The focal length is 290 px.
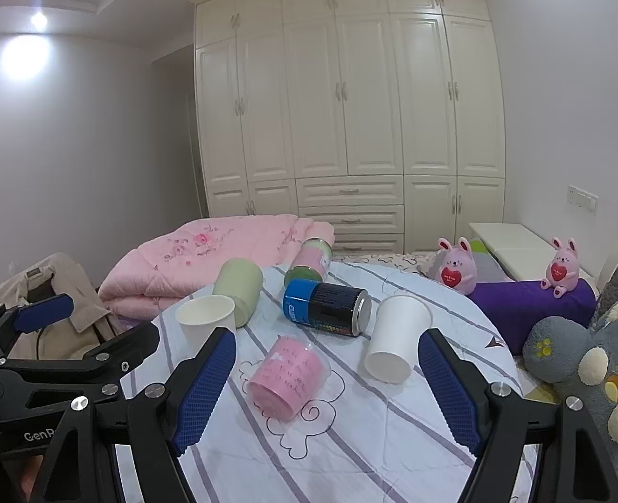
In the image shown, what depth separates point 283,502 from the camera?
0.163 meters

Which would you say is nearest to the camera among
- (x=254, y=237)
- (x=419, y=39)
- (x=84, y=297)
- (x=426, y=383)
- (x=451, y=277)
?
(x=426, y=383)

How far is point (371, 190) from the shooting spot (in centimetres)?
199.7

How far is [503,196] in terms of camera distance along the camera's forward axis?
1.748 metres

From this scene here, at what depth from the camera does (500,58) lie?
53.22 inches

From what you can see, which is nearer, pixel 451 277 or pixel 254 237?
pixel 451 277

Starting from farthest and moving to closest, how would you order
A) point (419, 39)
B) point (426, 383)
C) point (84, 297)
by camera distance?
point (419, 39) > point (84, 297) > point (426, 383)

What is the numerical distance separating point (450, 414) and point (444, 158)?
205.4 centimetres

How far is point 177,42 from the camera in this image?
2351mm

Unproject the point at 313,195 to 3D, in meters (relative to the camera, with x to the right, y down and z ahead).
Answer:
(0.029, -0.411, 2.110)

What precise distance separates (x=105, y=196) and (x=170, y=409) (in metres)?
2.898

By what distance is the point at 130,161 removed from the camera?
2.456 m

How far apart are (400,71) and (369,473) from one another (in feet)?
6.933

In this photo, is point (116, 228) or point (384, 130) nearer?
point (384, 130)

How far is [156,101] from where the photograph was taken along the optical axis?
268.9cm

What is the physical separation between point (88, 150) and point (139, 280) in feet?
6.264

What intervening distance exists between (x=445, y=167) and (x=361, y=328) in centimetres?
182.6

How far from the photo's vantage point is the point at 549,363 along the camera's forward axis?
0.487 m

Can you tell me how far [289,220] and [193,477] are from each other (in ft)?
5.076

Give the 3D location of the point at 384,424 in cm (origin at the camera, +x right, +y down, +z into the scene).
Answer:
(6.9, 16.3, 23.0)

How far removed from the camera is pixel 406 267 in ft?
4.949

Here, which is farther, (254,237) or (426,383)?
(254,237)

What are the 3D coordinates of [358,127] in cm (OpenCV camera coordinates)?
(33.8, -86.7, 185.5)
